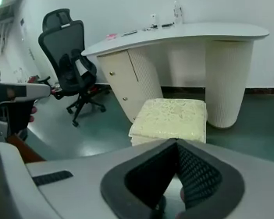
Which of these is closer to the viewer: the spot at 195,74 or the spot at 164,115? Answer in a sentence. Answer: Looking at the spot at 195,74 and the spot at 164,115, the camera sits closer to the spot at 164,115.
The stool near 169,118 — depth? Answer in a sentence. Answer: Looking through the camera, the stool near 169,118 is about 0.560 m away.
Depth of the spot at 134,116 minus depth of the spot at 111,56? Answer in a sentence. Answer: From the camera, the spot at 134,116 is more distant than the spot at 111,56 by 0.358 m.
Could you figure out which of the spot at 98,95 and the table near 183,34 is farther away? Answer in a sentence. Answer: Depth comparison of the spot at 98,95 and the table near 183,34: the farther is the spot at 98,95.
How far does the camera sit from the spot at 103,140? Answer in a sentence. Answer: From where the picture was taken, the spot at 103,140 is about 1.193 m away.
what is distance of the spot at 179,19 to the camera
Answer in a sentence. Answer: In camera coordinates, the spot at 179,19 has a depth of 0.721 m.
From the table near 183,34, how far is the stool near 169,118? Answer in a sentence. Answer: The Euclidean distance from the table near 183,34 to the stool near 169,118 measures 0.423 m.
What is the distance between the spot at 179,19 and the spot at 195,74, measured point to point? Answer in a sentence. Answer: distance from the spot at 179,19 to the spot at 195,74 is roughly 0.557 m
